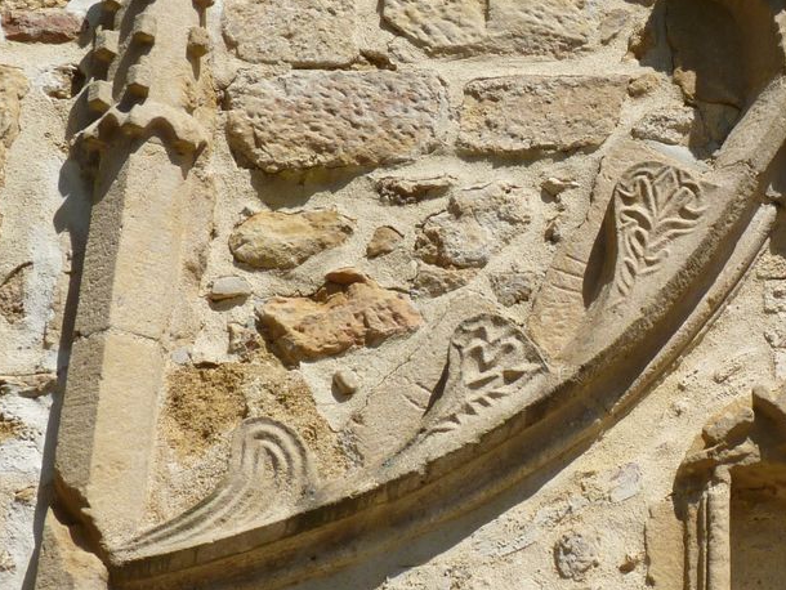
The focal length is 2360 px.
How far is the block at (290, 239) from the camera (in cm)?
461.6
